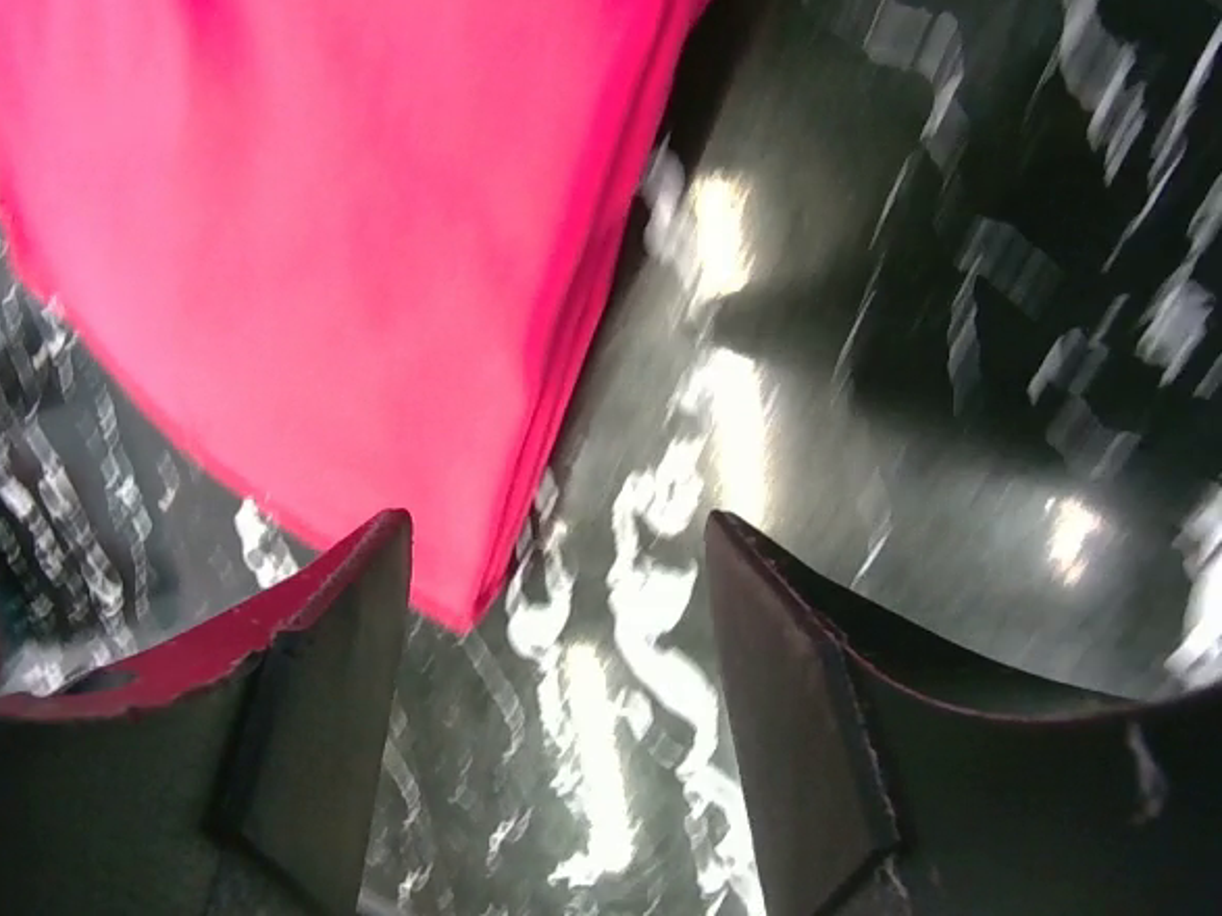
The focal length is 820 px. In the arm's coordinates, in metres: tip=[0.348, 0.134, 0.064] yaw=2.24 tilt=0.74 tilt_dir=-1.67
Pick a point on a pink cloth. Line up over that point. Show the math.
Pink cloth: at (317, 161)
Going straight down, the gripper lands at: (682, 434)
Gap right in the picture ≈ -0.075 m
Gap up in the picture ≈ 0.061 m
Picture right, in the arm's axes = (cos(yaw), sin(yaw)) = (cos(2.24), sin(2.24)) = (-0.620, 0.784)
Picture up, in the arm's axes = (-sin(yaw), cos(yaw)) = (-0.784, -0.620)
Move = gap right × picture right + gap up × picture up = -0.075 × (-0.620, 0.784) + 0.061 × (-0.784, -0.620) = (-0.001, -0.097) m
Target = tip + move = (0.348, 0.134) + (-0.001, -0.097) = (0.347, 0.037) m
Length of the move = √((-0.001)² + (-0.097)²) = 0.097 m
Lined up already (within 0.02 m)? 0.097 ≥ 0.02, so no
